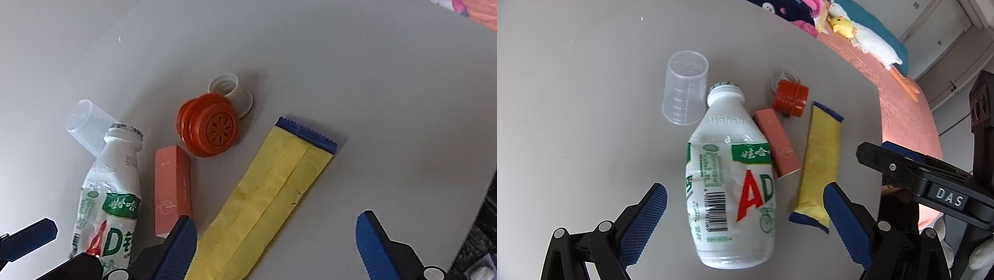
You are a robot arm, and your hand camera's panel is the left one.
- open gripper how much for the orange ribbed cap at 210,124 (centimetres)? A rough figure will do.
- 4 centimetres
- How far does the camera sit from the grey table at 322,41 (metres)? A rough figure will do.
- Estimated at 0.24 metres.
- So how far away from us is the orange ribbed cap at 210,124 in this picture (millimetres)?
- Roughly 183 millimetres from the viewpoint.
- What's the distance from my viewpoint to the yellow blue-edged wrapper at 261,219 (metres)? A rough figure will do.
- Roughly 0.17 metres from the viewpoint.
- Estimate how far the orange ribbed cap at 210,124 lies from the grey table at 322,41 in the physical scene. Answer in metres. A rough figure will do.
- I'd say 0.13 metres.
